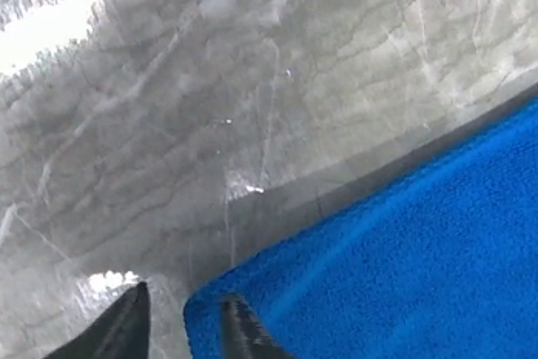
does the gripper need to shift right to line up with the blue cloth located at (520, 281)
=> yes
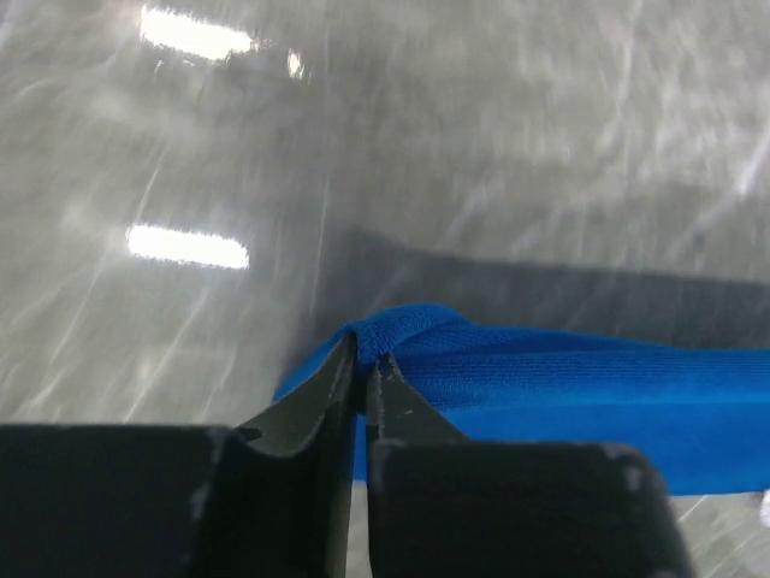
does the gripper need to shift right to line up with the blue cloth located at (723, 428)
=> yes
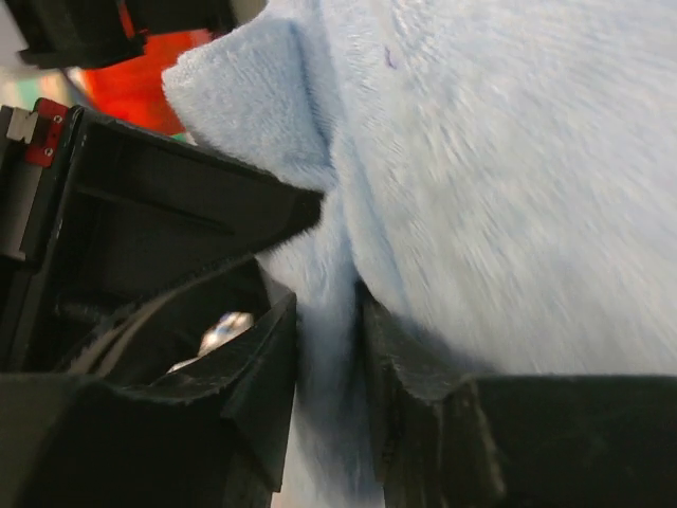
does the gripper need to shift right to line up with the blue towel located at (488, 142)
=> yes
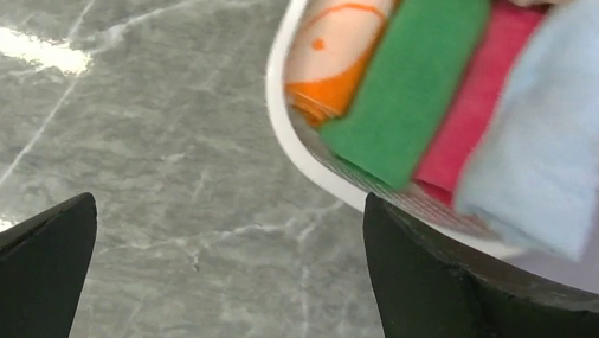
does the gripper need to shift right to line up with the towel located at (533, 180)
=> yes
